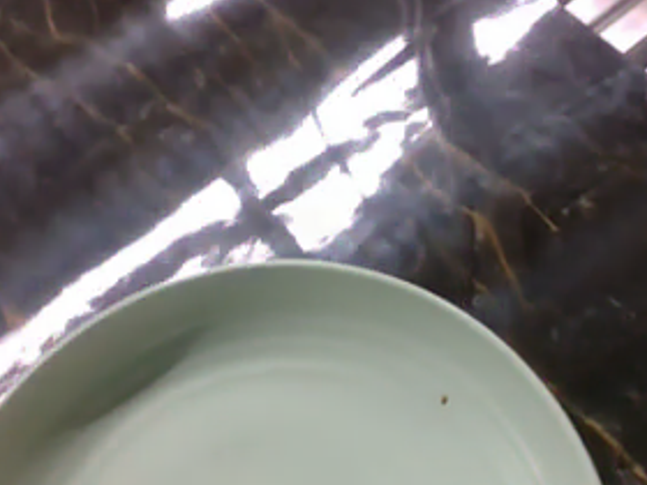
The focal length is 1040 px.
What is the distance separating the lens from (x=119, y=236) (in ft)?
1.17

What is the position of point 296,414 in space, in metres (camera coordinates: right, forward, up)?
(-0.008, 0.311, -0.052)

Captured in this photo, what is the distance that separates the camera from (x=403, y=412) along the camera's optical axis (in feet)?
1.00

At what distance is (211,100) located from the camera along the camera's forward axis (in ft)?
1.24

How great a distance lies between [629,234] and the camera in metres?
0.33

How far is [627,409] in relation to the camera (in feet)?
0.98

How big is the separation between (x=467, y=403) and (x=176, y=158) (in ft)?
0.46

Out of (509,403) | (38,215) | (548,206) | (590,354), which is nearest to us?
(509,403)

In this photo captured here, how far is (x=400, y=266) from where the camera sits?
334 mm

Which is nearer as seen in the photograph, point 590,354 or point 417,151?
point 590,354

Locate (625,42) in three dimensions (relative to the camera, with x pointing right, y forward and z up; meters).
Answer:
(0.103, 0.361, 0.068)

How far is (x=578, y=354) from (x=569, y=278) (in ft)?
0.08

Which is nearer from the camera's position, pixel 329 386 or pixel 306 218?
pixel 329 386

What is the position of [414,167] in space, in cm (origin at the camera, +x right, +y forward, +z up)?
(3.1, 35.1, 2.5)

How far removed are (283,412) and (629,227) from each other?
12.3cm

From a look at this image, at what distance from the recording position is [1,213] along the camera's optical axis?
0.37 metres

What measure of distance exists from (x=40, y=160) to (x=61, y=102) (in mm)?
25

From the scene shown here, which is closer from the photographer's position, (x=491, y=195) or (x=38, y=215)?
(x=491, y=195)

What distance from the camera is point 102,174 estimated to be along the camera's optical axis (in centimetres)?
37.2

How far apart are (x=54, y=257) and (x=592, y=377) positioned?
18.3 centimetres

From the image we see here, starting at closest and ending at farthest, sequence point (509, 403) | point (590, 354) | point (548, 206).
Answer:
point (509, 403) < point (590, 354) < point (548, 206)

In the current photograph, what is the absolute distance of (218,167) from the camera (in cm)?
36.5

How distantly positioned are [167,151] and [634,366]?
0.17 metres
